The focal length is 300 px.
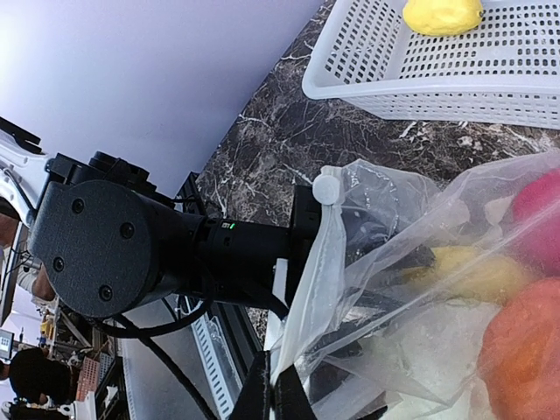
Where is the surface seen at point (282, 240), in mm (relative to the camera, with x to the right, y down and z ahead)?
(6, 17, 176)

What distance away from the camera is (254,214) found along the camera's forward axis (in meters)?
0.47

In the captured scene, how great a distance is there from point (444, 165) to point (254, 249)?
0.21 metres

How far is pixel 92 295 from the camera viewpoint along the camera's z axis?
101 mm

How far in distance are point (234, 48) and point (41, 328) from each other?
384.1 centimetres

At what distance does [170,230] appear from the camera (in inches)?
5.05

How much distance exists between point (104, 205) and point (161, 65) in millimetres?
568

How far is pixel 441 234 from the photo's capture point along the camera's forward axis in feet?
0.68

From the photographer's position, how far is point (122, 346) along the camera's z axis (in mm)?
717

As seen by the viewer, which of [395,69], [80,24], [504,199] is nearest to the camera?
[504,199]

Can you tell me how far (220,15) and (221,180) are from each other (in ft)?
1.19

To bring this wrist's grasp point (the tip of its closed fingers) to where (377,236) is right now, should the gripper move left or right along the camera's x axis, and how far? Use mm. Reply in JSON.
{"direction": "right", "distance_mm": 75}

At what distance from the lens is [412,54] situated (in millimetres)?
323

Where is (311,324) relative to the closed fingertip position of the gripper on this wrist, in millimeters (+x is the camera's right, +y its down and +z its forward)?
(13, -13, 4)

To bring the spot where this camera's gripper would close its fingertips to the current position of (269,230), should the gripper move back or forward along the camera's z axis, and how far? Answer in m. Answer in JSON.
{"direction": "forward", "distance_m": 0.088}

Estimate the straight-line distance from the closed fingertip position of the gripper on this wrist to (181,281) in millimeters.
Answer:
78

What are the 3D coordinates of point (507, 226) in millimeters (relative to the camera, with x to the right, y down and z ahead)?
(181, 12, 182)

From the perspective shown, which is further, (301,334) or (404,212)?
(404,212)

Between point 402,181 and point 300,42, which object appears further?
point 300,42

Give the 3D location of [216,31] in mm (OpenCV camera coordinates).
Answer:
(-119, -382, 557)

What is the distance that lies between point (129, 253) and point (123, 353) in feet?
2.58

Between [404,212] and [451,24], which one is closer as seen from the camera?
[404,212]

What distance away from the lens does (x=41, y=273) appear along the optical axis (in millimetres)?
756

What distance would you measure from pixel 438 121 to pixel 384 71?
0.353ft

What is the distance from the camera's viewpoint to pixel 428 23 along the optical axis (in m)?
0.28

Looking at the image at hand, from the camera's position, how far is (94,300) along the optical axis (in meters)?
0.10

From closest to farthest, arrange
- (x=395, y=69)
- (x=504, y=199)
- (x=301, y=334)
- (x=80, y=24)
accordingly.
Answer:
(x=301, y=334)
(x=504, y=199)
(x=395, y=69)
(x=80, y=24)
